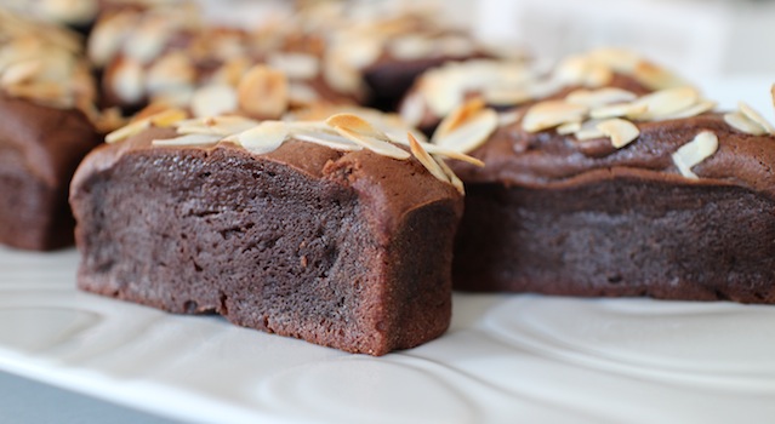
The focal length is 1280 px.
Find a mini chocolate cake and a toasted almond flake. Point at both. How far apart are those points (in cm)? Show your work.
Mini chocolate cake: at (274, 229), depth ≈ 24.7 cm
Toasted almond flake: at (146, 124), depth ≈ 26.9 cm
Offset in the image plane ≈ 3.6 cm
Depth offset = 26.9 − 24.7 = 2.2 cm
Total distance = √(offset in the image plane² + depth offset²) = √(3.6² + 2.2²) = 4.2 cm
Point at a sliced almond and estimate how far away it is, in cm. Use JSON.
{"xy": [216, 125], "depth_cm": 26.1}
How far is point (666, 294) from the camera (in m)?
0.269
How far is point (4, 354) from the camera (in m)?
0.229
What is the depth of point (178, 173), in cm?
25.4
